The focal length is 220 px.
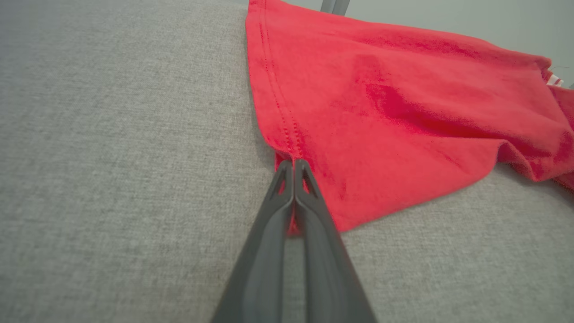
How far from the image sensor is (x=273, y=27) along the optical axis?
190 millimetres

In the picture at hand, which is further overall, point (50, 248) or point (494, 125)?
point (494, 125)

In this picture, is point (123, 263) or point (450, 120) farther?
point (450, 120)

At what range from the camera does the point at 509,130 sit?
0.146m

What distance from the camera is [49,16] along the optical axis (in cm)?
16.2

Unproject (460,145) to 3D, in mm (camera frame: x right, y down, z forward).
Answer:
(112, -6, 139)

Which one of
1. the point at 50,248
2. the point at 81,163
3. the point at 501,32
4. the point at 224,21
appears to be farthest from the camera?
the point at 501,32

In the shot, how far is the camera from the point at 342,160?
120 millimetres

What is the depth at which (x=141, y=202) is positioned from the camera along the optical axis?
9.1 cm

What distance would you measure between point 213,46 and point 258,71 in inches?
2.03

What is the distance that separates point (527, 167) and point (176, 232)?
22.5 centimetres

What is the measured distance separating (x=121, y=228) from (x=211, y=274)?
0.040 metres

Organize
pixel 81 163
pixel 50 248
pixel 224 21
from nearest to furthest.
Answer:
pixel 50 248, pixel 81 163, pixel 224 21

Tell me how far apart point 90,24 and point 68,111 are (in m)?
0.103

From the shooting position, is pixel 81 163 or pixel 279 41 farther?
pixel 279 41

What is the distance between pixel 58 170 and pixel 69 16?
0.161m

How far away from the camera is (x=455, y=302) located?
9.2 cm

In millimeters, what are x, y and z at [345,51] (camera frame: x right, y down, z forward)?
(48, -86, 181)

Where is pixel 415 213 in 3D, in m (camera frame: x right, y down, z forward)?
(0.068, 0.031, 0.114)

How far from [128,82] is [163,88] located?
21 millimetres

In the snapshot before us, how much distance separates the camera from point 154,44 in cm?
15.8

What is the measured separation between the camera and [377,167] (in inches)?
4.81

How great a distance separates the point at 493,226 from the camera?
11.8 cm
